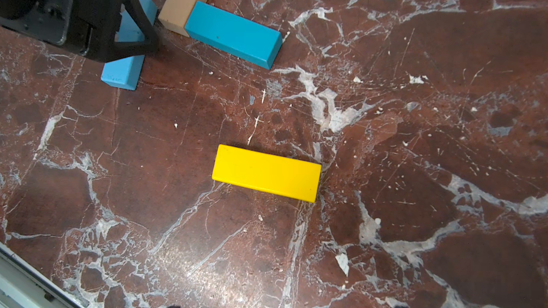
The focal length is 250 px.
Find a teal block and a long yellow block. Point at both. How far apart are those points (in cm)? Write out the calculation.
Teal block: at (232, 33), depth ≈ 23.2 cm
Long yellow block: at (267, 173), depth ≈ 21.2 cm
Gap across the image ≈ 12.5 cm
Depth gap = 23.2 − 21.2 = 2.0 cm
Distance = √(gap across the image² + depth gap²) = √(12.5² + 2.0²) = 12.7 cm
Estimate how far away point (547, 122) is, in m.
0.203
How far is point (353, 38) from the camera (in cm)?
23.3
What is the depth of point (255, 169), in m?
0.213
